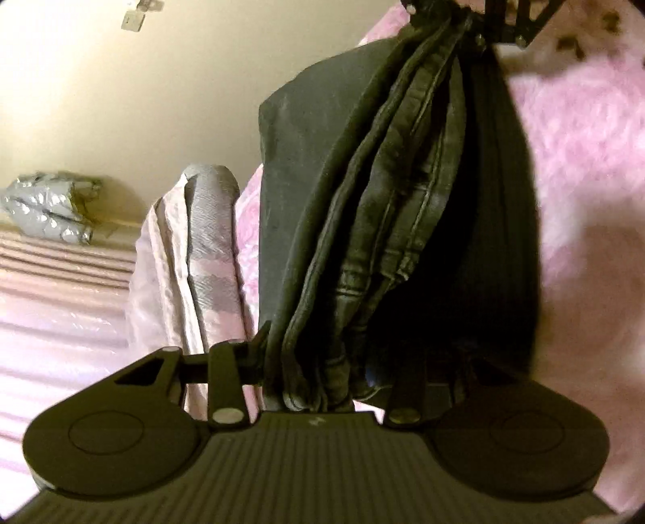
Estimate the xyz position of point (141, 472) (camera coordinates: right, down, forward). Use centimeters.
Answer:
(-3.5, 3.9, 3.9)

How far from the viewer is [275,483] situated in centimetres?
4.4

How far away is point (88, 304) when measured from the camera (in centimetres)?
89.2

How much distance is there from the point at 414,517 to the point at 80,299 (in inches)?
50.17

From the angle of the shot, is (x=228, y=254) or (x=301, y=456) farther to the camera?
(x=228, y=254)

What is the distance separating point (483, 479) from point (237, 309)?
475mm

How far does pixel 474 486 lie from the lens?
39 millimetres

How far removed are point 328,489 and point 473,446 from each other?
0.032 meters

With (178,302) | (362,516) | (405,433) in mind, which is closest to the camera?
(362,516)

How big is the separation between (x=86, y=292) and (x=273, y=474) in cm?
124.8

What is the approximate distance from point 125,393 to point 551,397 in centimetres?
11.5

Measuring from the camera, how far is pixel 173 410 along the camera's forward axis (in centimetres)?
6.0

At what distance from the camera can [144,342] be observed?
449mm

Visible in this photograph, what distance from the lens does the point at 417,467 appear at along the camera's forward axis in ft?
0.152

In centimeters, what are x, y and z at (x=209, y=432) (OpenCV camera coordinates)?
(-2.6, 3.7, 5.7)

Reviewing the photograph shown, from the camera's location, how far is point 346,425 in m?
0.060

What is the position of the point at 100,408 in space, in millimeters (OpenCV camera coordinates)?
(-56, 35, 53)

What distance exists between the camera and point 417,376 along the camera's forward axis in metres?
0.080

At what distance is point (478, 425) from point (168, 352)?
0.316 ft

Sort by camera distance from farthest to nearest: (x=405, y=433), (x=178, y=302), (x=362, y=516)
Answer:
(x=178, y=302)
(x=405, y=433)
(x=362, y=516)

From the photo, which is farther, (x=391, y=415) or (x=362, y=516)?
(x=391, y=415)

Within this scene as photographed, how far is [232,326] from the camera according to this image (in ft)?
1.529
